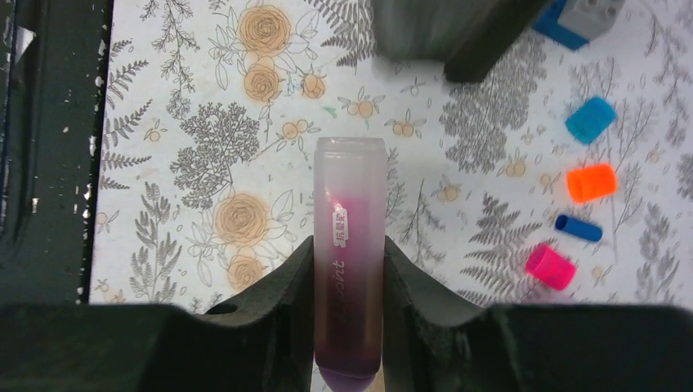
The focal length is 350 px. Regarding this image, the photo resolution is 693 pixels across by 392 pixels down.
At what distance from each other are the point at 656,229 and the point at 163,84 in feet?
1.357

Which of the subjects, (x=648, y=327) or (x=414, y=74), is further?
(x=414, y=74)

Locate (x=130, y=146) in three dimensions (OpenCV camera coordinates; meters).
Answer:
(-0.166, -0.040, 0.265)

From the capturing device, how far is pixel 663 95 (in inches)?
11.50

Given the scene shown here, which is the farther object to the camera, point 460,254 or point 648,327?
point 460,254

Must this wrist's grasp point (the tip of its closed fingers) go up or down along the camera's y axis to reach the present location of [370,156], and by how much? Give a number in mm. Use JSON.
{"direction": "up", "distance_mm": 32}

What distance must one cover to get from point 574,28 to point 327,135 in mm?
203

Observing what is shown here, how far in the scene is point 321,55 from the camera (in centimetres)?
27.4

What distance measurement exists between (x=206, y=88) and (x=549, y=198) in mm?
285

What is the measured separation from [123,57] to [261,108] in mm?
110

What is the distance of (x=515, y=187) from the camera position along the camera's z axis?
284 millimetres

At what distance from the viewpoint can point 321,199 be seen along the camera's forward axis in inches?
4.38

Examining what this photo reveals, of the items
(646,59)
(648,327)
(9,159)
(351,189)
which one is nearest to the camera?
(648,327)

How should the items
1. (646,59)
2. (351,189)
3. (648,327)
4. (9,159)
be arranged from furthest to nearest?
(646,59) > (9,159) > (351,189) > (648,327)

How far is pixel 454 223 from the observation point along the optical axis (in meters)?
0.280

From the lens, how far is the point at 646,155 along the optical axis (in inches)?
11.46

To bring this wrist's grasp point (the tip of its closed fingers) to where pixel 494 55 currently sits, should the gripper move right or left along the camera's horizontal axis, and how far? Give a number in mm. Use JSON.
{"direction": "right", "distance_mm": 51}

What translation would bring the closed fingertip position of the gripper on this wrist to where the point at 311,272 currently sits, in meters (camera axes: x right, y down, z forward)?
(-0.011, 0.005, -0.037)

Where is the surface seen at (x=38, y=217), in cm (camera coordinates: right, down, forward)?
(-23.0, 1.3, 25.9)

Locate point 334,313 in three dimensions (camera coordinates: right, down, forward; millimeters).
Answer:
(-5, 36, 114)

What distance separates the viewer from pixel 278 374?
0.065 m

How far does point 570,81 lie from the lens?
0.941 ft

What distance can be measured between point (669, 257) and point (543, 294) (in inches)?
4.50

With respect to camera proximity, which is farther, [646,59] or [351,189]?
[646,59]

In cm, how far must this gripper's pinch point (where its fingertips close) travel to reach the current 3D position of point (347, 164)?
5.1

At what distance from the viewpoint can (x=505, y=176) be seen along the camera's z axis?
28.3 centimetres

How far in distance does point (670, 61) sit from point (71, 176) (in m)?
0.487
